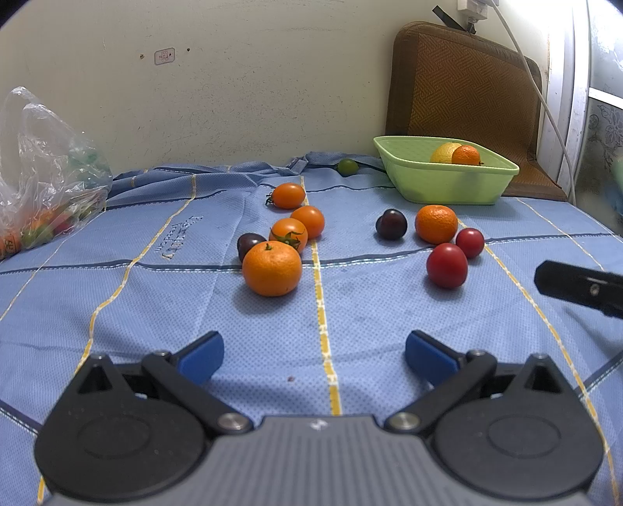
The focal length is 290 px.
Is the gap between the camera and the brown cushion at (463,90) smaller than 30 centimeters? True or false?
false
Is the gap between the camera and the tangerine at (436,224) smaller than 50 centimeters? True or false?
true
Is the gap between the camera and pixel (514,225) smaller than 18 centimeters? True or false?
false
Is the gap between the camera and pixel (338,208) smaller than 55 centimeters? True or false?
true
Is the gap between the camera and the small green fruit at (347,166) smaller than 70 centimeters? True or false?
true
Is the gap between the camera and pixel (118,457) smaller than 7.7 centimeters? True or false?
true
